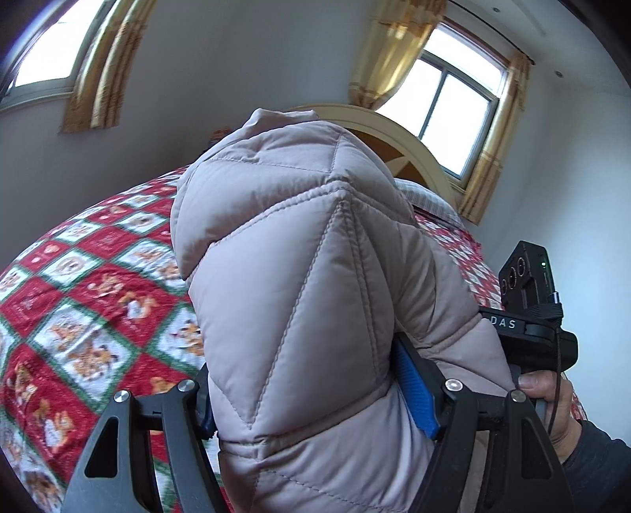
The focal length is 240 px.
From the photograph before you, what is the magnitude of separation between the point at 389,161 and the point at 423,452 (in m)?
1.818

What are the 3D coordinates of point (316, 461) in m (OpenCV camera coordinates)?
(-0.001, 0.064, 0.065)

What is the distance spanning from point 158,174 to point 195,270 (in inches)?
74.16

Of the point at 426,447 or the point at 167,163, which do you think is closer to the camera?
the point at 426,447

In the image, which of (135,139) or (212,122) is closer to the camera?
(135,139)

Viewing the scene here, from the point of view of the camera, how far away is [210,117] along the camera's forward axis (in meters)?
1.525

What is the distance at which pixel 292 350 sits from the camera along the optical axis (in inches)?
2.90

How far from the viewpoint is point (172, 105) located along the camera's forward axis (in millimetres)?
1171

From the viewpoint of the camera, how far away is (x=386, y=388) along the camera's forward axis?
0.091 m

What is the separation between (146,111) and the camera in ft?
3.182

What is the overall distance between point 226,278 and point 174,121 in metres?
1.930

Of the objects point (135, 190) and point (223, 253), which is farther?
point (135, 190)

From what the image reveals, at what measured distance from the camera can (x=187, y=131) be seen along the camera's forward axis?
1.513 m

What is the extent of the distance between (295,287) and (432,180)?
1.894 m

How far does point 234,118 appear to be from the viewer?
1.538 metres

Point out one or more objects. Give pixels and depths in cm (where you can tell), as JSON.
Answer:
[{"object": "bed", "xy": [87, 300]}, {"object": "puffy jacket", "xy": [300, 300], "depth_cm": 7.7}]

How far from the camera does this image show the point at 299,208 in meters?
0.084

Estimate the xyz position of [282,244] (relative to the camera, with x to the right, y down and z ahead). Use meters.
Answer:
(-0.012, -0.009, 0.081)
